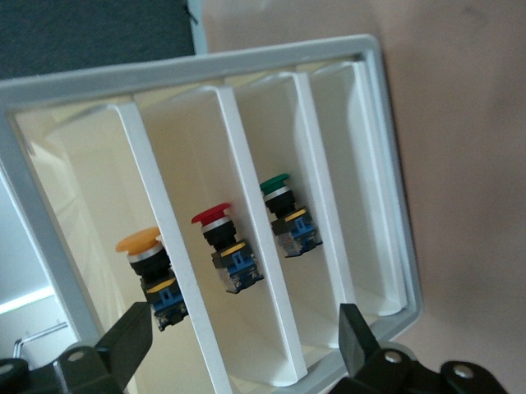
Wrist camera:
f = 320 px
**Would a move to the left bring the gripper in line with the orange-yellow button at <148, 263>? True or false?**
True

